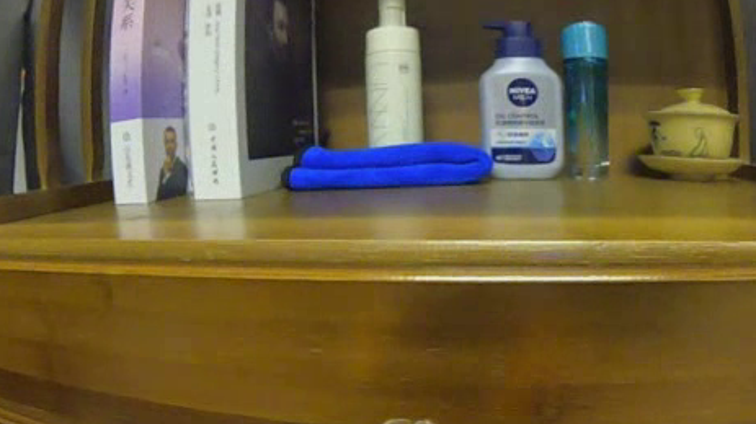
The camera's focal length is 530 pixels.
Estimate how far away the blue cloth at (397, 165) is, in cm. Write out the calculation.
Actual size: about 13.7 cm
Edges: (289, 169), (490, 162)
Size in the image = sqrt((490 - 289)^2 + (169 - 162)^2) = 201 px
Depth = focal length * actual size / size in the image = 530 * 13.7 / 201 = 36.1 cm
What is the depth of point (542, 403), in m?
0.152
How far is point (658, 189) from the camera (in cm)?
31.3
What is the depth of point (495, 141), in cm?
38.8
